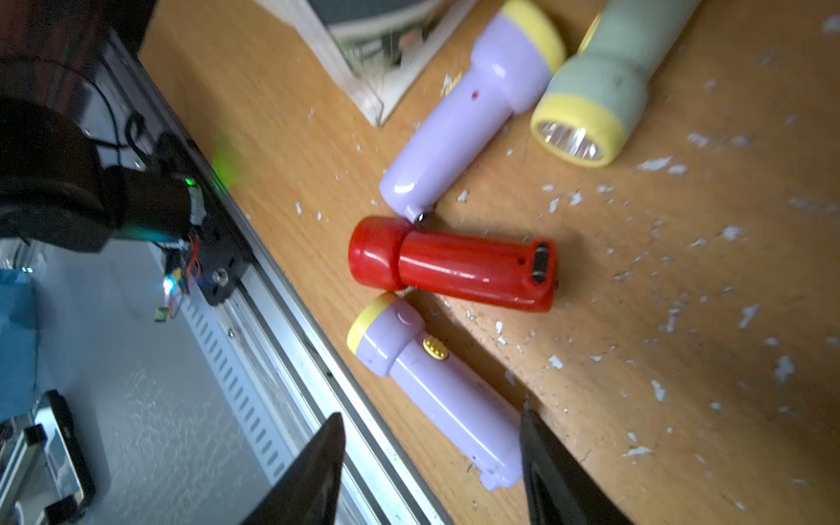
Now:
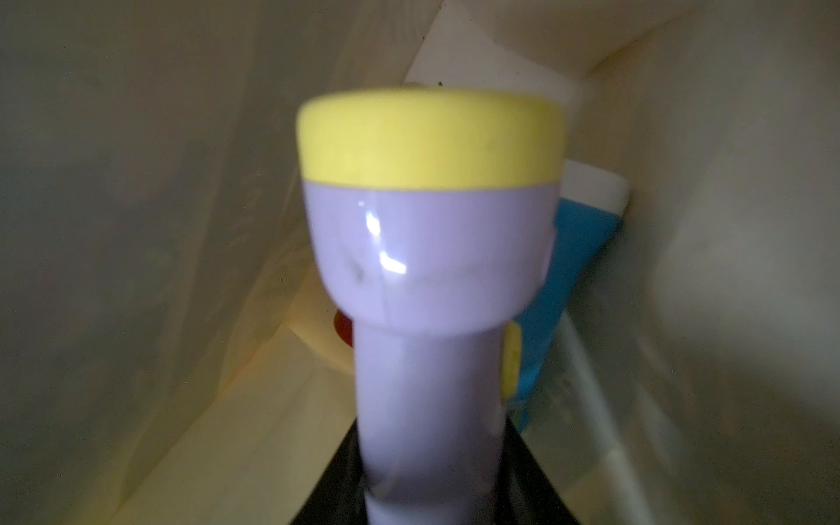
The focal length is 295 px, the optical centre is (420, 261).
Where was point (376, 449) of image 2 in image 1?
moved
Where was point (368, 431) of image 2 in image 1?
moved
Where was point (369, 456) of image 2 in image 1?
moved
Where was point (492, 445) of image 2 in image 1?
moved
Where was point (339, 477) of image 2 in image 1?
on the gripper
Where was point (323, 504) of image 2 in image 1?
on the gripper
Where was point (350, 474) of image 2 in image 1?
on the gripper
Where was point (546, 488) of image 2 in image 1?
on the gripper
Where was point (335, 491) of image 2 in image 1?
on the gripper
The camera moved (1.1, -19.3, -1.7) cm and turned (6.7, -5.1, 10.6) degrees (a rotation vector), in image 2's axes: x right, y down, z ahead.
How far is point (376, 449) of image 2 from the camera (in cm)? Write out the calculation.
Same point in image 1: it moved, so can't triangulate
Estimated depth ≈ 6.9 cm
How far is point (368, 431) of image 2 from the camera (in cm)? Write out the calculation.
Same point in image 1: it moved, so can't triangulate
Estimated depth ≈ 7.0 cm
